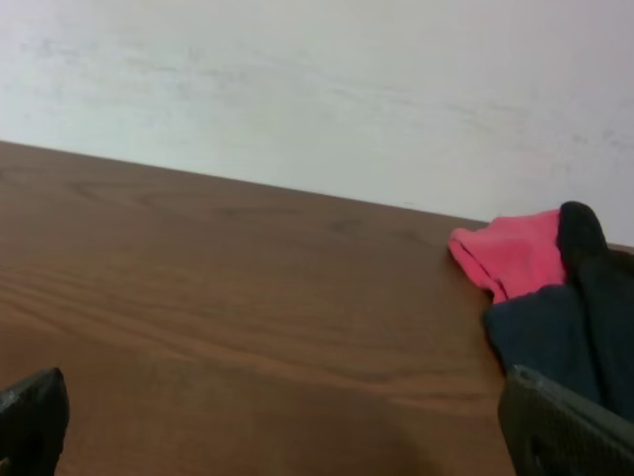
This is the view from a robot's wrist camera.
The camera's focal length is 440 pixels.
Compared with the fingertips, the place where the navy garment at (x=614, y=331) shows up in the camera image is higher.
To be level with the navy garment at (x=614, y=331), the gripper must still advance 200 millimetres.
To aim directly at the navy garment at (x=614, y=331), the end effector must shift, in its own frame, down.
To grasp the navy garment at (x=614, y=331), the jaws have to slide right.
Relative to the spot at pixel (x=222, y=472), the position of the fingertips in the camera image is higher.
